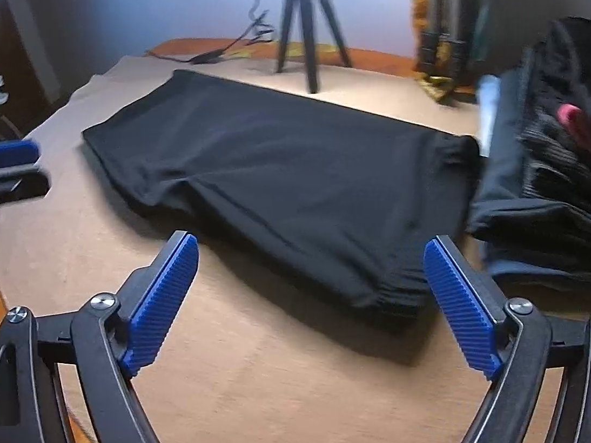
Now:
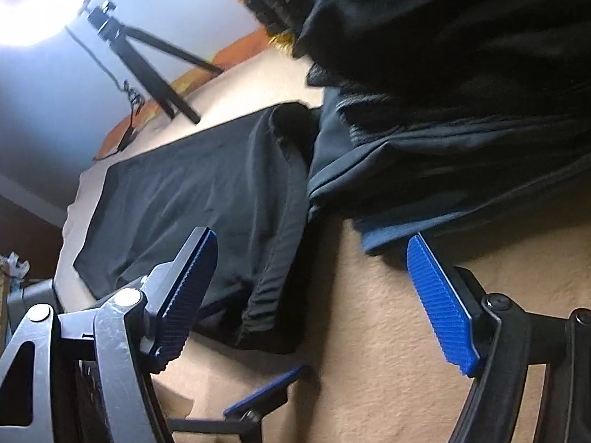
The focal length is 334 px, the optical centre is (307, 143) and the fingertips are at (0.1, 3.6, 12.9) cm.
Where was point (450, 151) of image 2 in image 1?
[589, 230]
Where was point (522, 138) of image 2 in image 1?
out of view
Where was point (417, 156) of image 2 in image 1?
[570, 223]
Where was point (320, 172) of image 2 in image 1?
[496, 200]
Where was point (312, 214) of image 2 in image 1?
[476, 227]
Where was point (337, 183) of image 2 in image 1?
[517, 214]
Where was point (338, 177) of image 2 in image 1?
[518, 211]
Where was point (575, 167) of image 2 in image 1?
out of view
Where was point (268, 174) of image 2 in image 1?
[416, 179]
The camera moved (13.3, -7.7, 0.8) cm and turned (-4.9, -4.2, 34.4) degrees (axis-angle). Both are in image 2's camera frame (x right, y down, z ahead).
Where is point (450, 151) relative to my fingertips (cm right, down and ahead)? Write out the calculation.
In image 1: (589, 230)
Lens distortion: too large to triangulate
Depth by eye ≈ 13.3 cm
Right of the camera ≈ 6.1 cm
Down from the camera ≈ 0.4 cm
Offset = (right, down, depth) - fingertips = (6.1, 0.4, 13.3) - (0.1, 3.6, 12.9) = (6.0, -3.2, 0.4) cm
Would closing now pinch that exact spot? no
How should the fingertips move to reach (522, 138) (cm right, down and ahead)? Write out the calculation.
In image 1: out of view, so can't triangulate
Depth by eye ≈ 11.6 cm
Right of the camera ≈ 8.8 cm
Down from the camera ≈ -0.2 cm
Offset = (right, down, depth) - fingertips = (8.8, -0.2, 11.6) - (0.1, 3.6, 12.9) = (8.7, -3.8, -1.3) cm
Would closing now pinch that exact spot? no
